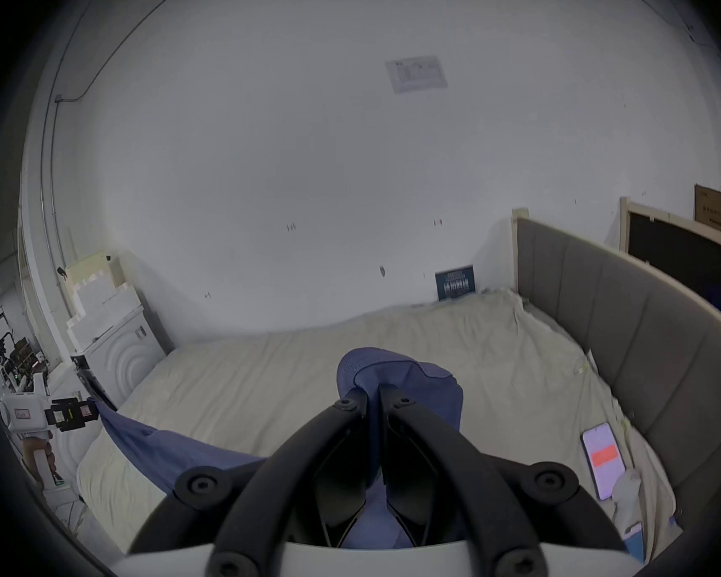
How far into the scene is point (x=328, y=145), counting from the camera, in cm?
about 83.6 centimeters

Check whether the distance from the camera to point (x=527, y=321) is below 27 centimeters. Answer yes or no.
no

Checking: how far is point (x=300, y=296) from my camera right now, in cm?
about 111.0 centimeters

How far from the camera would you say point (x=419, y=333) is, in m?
about 0.825 meters

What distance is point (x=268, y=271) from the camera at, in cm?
about 107.9 centimeters

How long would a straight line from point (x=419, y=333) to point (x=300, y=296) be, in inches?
about 23.1 inches

